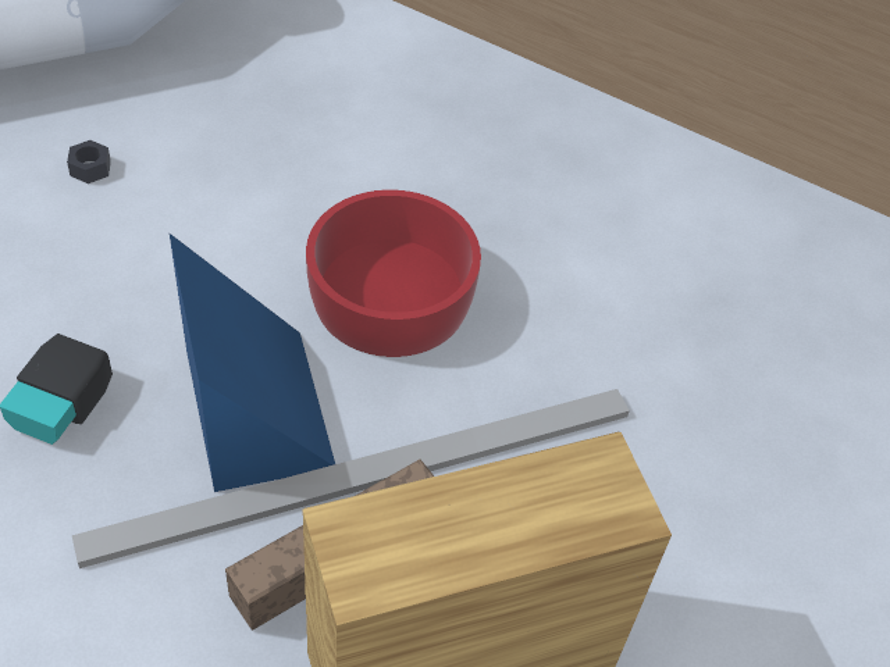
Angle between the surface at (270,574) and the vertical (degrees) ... 90
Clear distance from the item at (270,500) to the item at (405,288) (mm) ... 32
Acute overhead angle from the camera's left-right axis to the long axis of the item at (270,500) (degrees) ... 20
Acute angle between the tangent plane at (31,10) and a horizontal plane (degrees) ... 77
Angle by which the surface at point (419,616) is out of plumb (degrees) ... 0
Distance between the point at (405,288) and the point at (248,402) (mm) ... 88
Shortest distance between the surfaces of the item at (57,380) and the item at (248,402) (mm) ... 22
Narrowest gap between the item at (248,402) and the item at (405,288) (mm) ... 8
